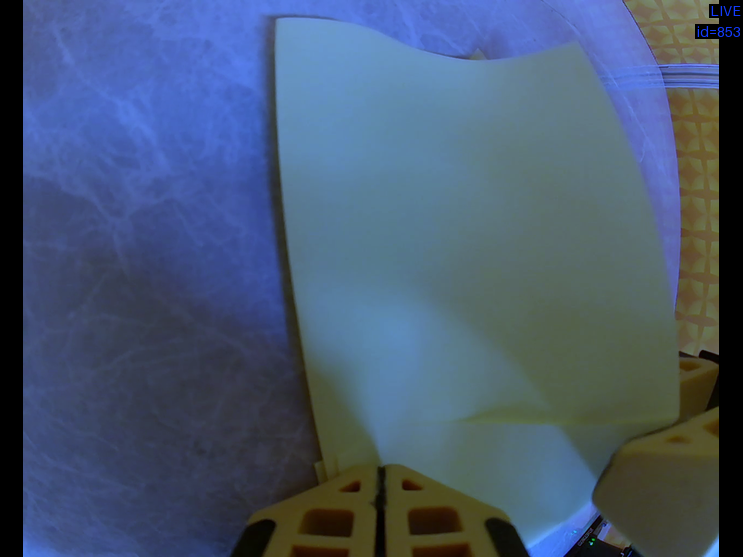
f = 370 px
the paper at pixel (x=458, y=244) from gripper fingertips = 0.064 m.
